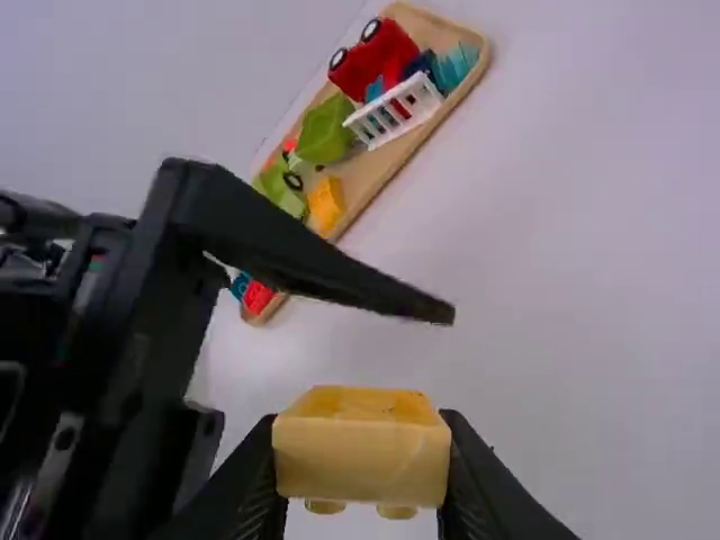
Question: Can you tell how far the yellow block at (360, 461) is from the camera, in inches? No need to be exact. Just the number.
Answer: 3

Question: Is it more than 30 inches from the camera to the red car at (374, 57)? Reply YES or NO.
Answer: NO.

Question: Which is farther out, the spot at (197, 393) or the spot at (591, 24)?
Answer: spot at (197, 393)

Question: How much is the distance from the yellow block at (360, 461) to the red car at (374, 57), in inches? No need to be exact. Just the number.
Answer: 18

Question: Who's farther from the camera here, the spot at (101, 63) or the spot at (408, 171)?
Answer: spot at (101, 63)

